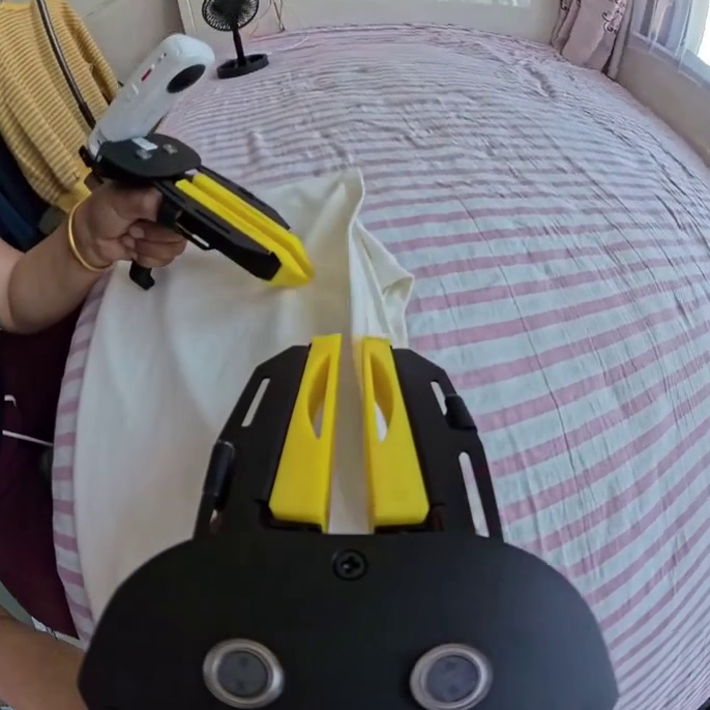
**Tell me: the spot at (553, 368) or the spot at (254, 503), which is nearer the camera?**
the spot at (254, 503)

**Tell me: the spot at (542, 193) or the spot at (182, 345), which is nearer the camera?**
the spot at (182, 345)

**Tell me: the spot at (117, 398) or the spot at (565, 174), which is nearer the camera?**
the spot at (117, 398)

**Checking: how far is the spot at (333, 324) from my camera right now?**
26.1 centimetres

